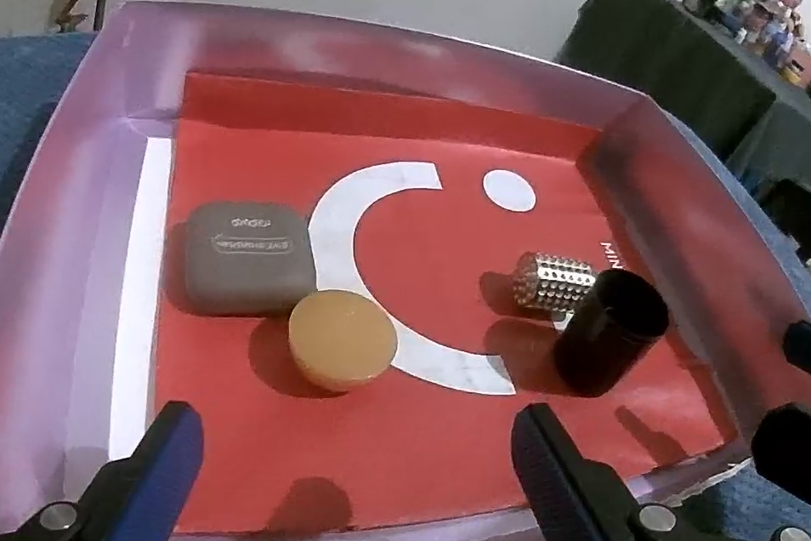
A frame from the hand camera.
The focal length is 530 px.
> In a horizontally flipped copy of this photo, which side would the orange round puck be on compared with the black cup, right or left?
right
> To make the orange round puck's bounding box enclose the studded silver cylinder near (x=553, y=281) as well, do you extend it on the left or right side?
right
